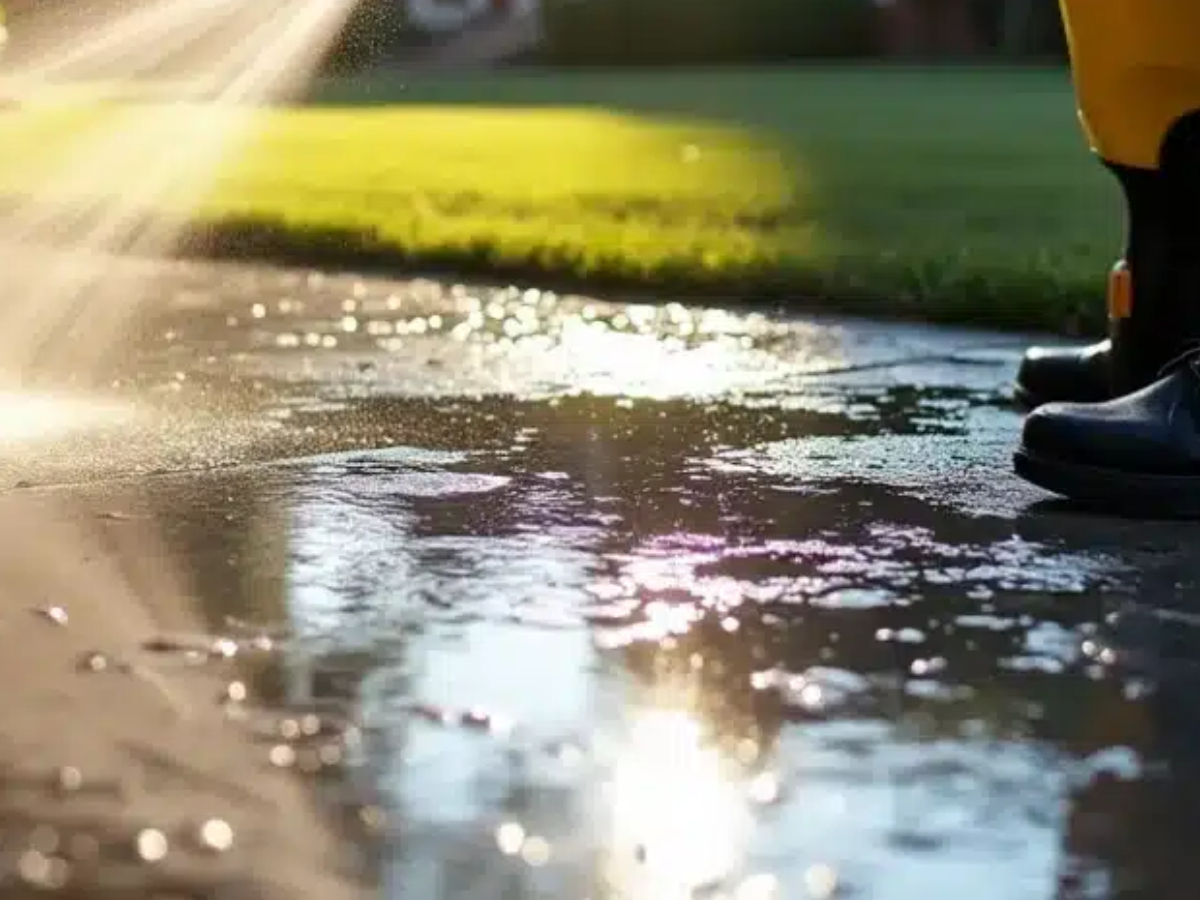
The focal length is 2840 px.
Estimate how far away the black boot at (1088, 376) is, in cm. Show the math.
Opposite edges: (1014, 395), (1145, 379)
Real size ≈ 15.9 cm
Size in pixels = sqrt((1145 - 1014)^2 + (395 - 379)^2) = 132 px
Distance from the camera = focal length * real size / size in pixels = 2840 * 15.9 / 132 = 342.1 cm
